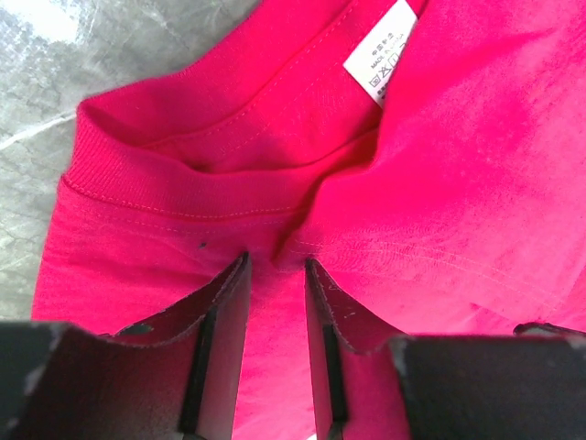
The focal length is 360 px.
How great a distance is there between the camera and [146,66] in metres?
0.097

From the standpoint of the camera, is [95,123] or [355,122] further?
[355,122]

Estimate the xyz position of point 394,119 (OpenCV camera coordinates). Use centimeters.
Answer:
(3.3, -3.3, 11.5)

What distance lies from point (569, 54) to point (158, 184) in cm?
15.3

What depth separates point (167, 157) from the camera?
107 millimetres

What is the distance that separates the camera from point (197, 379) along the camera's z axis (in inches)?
2.63

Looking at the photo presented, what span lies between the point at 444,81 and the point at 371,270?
8.2 cm

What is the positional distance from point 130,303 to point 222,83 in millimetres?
95

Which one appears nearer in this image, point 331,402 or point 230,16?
point 331,402

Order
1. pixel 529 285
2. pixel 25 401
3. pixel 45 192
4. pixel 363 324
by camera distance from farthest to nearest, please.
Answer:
pixel 529 285
pixel 45 192
pixel 363 324
pixel 25 401

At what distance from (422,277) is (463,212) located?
0.036 meters

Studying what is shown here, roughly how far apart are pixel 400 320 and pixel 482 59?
0.522ft

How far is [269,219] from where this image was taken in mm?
135

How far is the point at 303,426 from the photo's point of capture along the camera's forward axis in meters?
0.281

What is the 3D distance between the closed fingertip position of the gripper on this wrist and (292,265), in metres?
0.007

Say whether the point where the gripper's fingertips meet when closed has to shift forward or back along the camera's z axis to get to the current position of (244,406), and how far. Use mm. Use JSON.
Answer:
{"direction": "forward", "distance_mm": 76}

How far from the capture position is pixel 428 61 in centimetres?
11.3

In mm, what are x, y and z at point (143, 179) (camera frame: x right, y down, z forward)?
(-44, -13, 107)

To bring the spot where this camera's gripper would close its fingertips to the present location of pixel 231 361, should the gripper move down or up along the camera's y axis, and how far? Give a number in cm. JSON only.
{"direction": "down", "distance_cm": 2.1}

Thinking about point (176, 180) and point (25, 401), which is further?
point (176, 180)

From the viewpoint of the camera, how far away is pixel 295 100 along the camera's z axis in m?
0.111

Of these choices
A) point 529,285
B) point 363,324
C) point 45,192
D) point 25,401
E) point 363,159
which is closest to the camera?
point 25,401

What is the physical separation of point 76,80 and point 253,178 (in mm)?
57

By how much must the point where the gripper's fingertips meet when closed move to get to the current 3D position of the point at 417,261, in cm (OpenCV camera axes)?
(6.3, 0.0, 1.2)

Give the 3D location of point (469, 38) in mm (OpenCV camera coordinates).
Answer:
(56, -58, 112)

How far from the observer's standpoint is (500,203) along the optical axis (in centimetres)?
15.6

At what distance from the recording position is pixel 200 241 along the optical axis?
129mm
